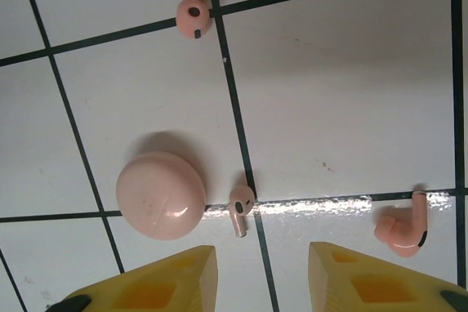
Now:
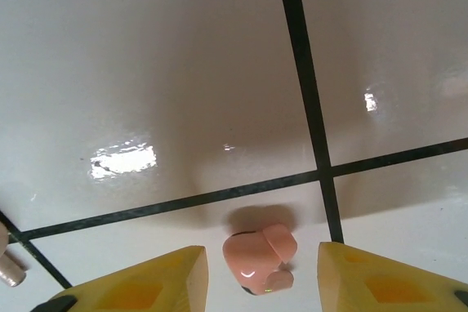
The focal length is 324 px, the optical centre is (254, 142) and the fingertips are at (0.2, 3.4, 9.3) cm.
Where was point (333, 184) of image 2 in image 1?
[464, 200]
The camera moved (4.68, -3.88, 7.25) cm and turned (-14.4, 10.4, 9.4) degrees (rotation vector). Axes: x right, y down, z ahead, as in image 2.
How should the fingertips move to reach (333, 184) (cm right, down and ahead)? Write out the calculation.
In image 1: (464, 200)
Lens distortion: small
Corrected for the turn = (464, 200) rotated by (14.4, -10.4, -9.4) degrees = (388, 89)
Disparity in y = 89 − 184 = -95 px
Pixels from centre = 89 − 142 = -53 px
Depth = (focal length × move down − pixels from centre × move ahead) ÷ disparity = (324 × (-3.88) − (-53) × 7.25) ÷ (-95) = (-1257.12 − (-384.25)) ÷ (-95) = -872.87 ÷ (-95) = 9.2 cm
Right of the camera = (x − centre x) × depth ÷ focal length = (333 − 254) × 9.2 ÷ 324 = 2.2 cm
Down from the camera = (y − centre y) × depth ÷ focal length = (184 − 142) × 9.2 ÷ 324 = 1.2 cm
From the fingertips = (right, down, depth) − fingertips = (2.2, 1.2, 9.2) − (0.2, 3.4, 9.3) = (2.0, -2.2, -0.1) cm
Would the fingertips close on that exact spot? no
